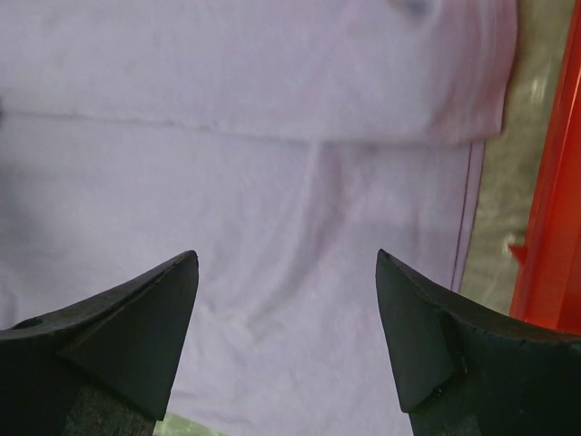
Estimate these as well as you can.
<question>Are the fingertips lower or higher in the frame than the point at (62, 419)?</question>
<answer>higher</answer>
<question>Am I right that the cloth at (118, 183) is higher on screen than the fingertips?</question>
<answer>yes</answer>
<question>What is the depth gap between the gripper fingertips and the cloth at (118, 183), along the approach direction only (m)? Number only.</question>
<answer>0.134</answer>
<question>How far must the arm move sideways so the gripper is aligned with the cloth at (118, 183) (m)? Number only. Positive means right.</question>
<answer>-0.150</answer>
